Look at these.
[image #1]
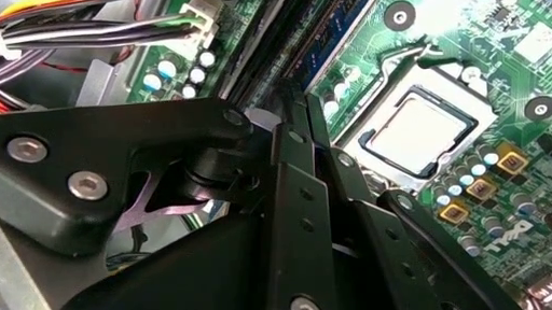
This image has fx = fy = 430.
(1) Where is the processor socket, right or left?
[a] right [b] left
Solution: a
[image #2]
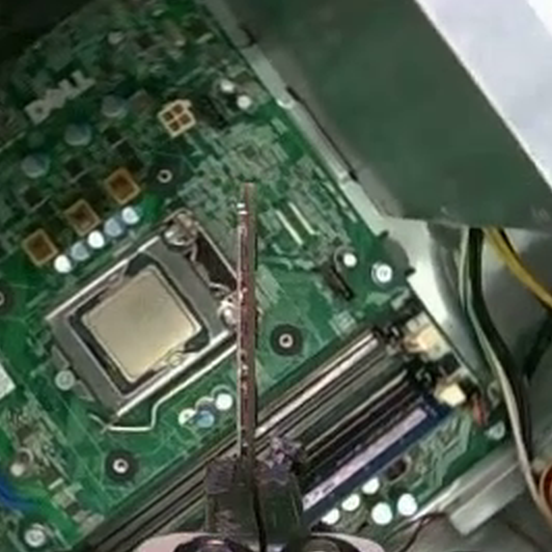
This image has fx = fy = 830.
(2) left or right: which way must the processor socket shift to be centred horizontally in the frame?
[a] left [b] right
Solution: b
